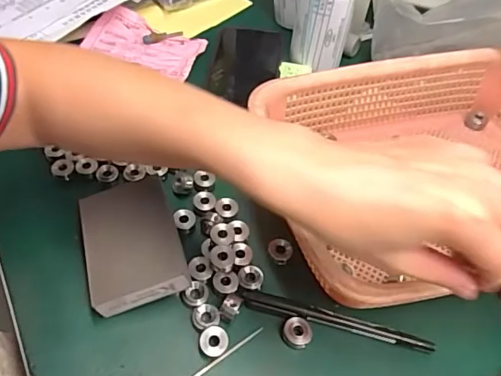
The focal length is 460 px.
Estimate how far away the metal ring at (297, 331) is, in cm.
32.9
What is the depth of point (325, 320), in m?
0.333
